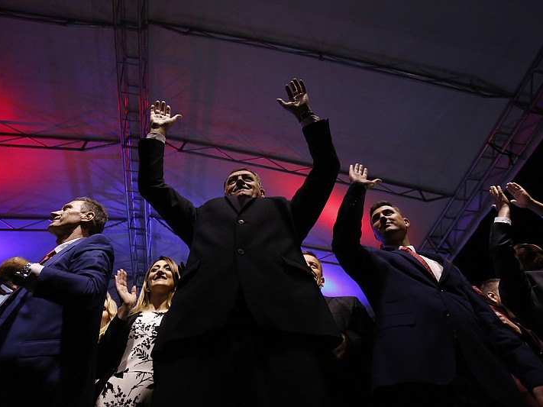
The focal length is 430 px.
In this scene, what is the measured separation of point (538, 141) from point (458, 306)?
4698mm

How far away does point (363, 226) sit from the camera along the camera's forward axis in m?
7.27

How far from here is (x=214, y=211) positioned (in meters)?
1.76

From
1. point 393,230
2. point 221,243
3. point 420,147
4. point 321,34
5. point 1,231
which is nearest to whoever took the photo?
point 221,243

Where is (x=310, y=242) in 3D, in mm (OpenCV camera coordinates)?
(752, 753, 8289)

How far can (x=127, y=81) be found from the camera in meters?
5.67

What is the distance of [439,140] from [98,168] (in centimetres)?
538

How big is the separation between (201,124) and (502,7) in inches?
161

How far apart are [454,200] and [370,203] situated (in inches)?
50.3

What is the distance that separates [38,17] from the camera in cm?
497

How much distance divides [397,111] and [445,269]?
162 inches

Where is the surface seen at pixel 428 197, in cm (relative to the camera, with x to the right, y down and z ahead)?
(252, -10, 695)

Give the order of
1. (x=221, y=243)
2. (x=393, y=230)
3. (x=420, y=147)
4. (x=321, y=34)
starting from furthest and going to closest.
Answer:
(x=420, y=147), (x=321, y=34), (x=393, y=230), (x=221, y=243)

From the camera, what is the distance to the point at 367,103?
5783mm

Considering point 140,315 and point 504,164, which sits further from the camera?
point 504,164

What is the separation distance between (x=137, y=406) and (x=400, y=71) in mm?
4814

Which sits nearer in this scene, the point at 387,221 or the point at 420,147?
the point at 387,221

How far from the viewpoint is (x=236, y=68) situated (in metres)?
5.58

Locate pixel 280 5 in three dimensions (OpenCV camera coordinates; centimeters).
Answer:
(10, -227, 491)

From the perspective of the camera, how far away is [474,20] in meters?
4.86

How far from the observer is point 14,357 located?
1.66 metres

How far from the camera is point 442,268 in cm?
218

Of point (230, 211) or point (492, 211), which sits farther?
point (492, 211)
